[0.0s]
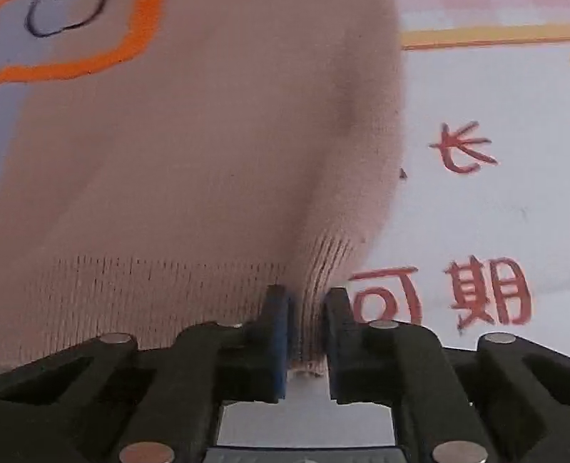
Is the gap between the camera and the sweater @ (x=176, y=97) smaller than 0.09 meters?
No
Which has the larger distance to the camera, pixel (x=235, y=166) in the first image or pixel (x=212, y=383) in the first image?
Pixel (x=235, y=166) in the first image
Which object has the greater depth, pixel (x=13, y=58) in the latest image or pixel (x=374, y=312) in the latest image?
Pixel (x=13, y=58) in the latest image
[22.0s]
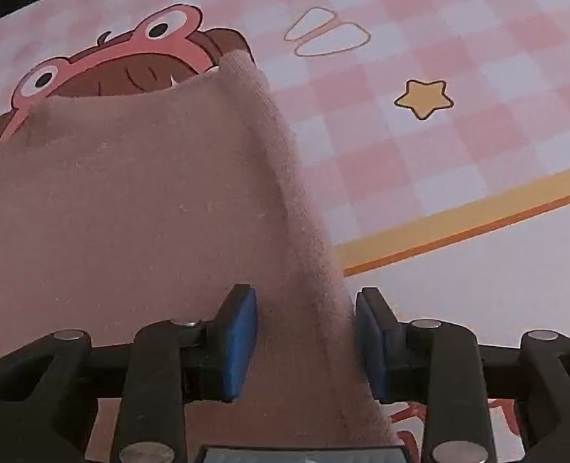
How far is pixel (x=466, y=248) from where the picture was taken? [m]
Around 0.181 meters
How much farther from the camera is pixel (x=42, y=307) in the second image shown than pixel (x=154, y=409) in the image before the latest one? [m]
0.111 meters
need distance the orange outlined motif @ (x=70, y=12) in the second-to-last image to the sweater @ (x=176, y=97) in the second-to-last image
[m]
Around 0.123 meters
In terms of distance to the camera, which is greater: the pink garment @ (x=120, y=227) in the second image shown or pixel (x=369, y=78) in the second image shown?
Pixel (x=369, y=78) in the second image shown
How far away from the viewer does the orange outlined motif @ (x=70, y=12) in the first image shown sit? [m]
Around 0.284 meters
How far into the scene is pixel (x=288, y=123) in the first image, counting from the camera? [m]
Around 0.210 meters
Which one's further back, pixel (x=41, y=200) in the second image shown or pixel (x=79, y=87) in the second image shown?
Pixel (x=79, y=87) in the second image shown
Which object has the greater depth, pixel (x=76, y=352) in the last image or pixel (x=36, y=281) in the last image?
Pixel (x=36, y=281) in the last image
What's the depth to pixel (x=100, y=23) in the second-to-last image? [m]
Around 0.272 meters
